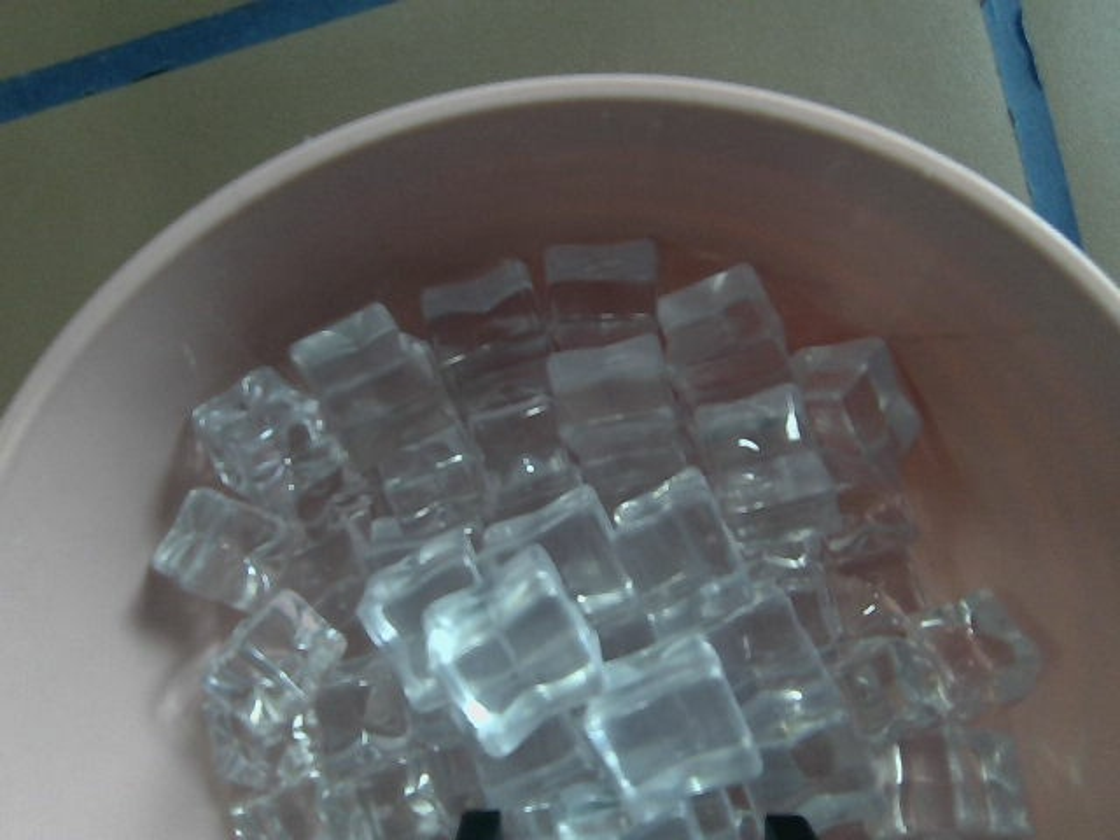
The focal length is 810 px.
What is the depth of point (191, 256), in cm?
11.4
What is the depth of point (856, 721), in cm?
16.2
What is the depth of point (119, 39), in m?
0.20
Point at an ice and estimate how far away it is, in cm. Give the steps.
Location: (515, 657)
Edge pixels: (448, 692), (579, 612)
Apparent size = √((579 − 448)² + (692 − 612)²) = 153 px
Physical size ≈ 2.8 cm
Depth = focal length × physical size / apparent size = 810 × 2.8 / 153 = 14.8 cm
